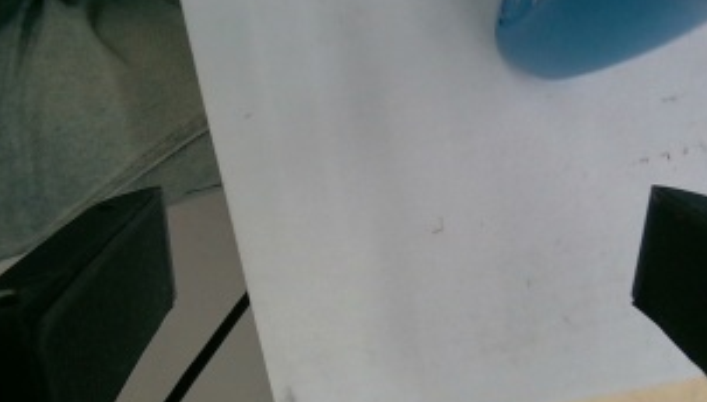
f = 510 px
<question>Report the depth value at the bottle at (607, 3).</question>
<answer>roughly 147 millimeters</answer>
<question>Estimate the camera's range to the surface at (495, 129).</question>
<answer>roughly 246 millimeters</answer>
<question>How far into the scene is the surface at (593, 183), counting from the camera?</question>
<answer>roughly 249 millimeters</answer>
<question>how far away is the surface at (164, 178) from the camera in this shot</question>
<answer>roughly 362 millimeters</answer>
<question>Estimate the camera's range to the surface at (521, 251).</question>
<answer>roughly 254 millimeters</answer>
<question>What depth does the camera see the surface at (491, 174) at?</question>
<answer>roughly 249 millimeters</answer>
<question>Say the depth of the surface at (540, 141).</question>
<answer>roughly 246 millimeters</answer>
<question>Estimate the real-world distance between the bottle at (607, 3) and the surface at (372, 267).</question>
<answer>roughly 157 millimeters</answer>
